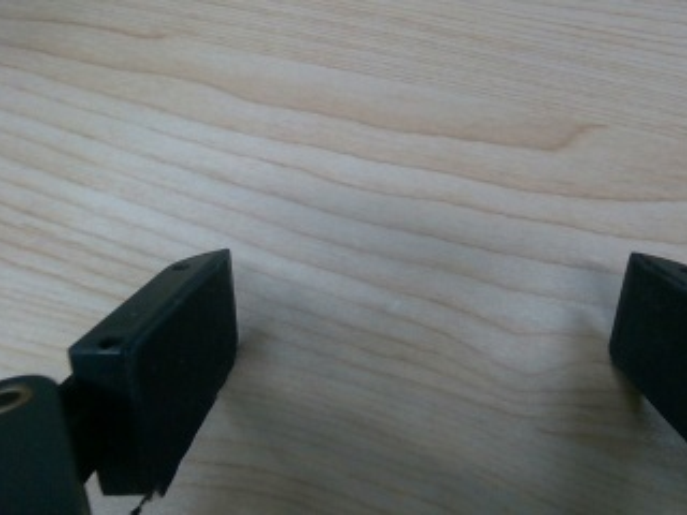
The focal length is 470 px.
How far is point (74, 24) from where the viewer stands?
0.523ft

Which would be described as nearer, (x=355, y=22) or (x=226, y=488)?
(x=226, y=488)

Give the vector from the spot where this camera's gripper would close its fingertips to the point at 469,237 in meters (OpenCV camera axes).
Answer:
(0.014, -0.011, 0.002)

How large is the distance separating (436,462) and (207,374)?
0.048 meters

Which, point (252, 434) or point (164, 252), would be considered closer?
point (252, 434)

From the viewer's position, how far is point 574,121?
12.8 centimetres

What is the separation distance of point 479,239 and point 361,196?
1.26 inches

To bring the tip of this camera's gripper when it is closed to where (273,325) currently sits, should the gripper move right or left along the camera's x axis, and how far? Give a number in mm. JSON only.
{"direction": "left", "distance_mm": 33}

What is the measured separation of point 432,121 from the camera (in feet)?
0.429

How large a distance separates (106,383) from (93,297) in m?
0.060

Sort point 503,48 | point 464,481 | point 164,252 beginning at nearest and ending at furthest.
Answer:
point 464,481 < point 164,252 < point 503,48

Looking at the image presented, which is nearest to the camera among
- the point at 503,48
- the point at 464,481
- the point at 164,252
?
the point at 464,481

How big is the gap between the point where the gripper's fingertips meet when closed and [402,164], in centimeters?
3.4

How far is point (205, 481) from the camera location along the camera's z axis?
0.094 m

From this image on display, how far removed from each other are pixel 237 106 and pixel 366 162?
0.043m

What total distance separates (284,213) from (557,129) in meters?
0.079

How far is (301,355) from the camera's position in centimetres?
10.3

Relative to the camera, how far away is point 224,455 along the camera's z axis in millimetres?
95

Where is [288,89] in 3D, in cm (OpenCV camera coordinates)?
(-1.6, -5.0, 14.0)

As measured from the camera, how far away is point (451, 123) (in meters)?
0.130

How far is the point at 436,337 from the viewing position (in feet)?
0.337

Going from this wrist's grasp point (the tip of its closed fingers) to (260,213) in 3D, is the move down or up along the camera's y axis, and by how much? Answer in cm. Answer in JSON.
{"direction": "up", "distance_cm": 1.8}

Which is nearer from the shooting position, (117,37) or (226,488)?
(226,488)

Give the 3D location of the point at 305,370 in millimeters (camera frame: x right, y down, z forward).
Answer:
(-8, 24, 102)

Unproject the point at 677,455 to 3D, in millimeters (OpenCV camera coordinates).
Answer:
(67, 40, 88)

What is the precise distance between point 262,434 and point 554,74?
0.420 ft

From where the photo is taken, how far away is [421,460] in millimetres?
92
